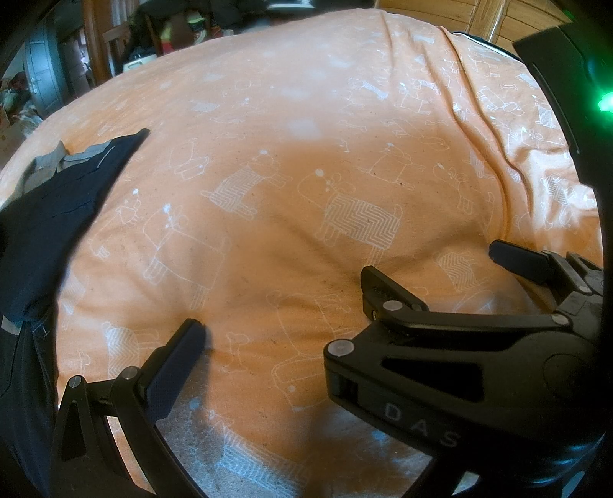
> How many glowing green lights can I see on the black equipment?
There is one glowing green light.
> is the camera less than 7.8 centimetres away from the orange dog-print bed sheet @ column 306, row 153
No.
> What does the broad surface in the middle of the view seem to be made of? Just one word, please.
Fabric
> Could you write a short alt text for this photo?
Black gripper jaws reach over an orange sheet with pale animal outlines, with dark clothing lying at the left.
> Say the depth of point column 157, row 368. Tell me briefly.
It's 7.2 centimetres away.
